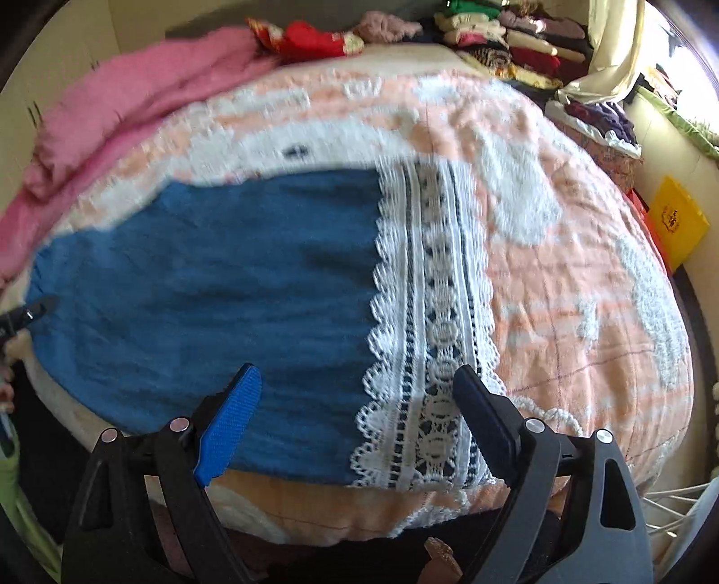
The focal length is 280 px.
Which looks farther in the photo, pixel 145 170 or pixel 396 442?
pixel 145 170

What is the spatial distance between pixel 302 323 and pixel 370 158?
6.98 inches

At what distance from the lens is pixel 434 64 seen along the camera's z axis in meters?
0.605

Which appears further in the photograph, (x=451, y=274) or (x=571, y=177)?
(x=571, y=177)

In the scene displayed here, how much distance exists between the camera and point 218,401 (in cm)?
8.0

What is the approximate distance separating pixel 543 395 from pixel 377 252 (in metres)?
0.125

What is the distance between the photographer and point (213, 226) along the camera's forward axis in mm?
183

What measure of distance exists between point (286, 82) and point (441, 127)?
0.427m

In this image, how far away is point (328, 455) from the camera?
0.109 metres

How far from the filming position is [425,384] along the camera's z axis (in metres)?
0.117

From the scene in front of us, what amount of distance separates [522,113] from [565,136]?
83 millimetres

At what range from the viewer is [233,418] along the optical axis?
0.268 ft

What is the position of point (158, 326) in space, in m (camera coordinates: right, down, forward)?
(-0.132, 0.020, 0.148)

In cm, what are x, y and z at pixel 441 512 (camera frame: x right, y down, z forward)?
(4.4, 11.2, 10.4)

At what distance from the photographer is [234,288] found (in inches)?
6.13

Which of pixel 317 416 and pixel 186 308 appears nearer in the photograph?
pixel 317 416

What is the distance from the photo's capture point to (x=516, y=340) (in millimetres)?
135

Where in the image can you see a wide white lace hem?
(431, 324)
